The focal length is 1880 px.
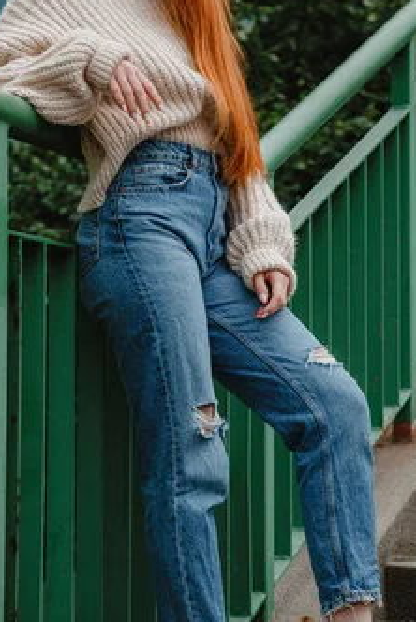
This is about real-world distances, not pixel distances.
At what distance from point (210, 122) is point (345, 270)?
3.25ft

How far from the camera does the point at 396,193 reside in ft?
15.5

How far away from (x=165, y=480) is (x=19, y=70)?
2.52ft

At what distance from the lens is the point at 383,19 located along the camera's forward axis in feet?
35.5

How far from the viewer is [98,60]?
330 centimetres

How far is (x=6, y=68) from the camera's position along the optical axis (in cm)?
333

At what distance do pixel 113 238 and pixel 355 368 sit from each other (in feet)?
4.14

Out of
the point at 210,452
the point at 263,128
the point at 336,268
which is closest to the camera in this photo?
the point at 210,452

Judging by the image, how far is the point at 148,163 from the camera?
342 centimetres

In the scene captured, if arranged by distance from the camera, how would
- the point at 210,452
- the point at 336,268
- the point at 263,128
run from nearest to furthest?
1. the point at 210,452
2. the point at 336,268
3. the point at 263,128

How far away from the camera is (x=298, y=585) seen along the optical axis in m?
4.20

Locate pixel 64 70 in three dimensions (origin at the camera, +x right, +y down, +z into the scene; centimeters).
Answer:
(-25, -42, 330)

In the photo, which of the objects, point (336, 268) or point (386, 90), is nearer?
point (336, 268)

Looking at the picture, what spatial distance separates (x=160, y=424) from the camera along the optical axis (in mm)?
3317

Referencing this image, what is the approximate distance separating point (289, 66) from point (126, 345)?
304 inches

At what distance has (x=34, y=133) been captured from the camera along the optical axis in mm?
3334

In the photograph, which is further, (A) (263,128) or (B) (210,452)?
(A) (263,128)

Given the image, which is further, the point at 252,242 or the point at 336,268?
the point at 336,268

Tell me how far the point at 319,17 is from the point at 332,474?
7821 millimetres

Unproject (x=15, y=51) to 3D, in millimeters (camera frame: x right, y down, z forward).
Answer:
(-345, -466, 3376)

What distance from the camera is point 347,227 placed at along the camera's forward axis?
4.45 m

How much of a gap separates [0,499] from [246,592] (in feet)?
3.05

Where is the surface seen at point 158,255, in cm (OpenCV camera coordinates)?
(-9, -10, 334)
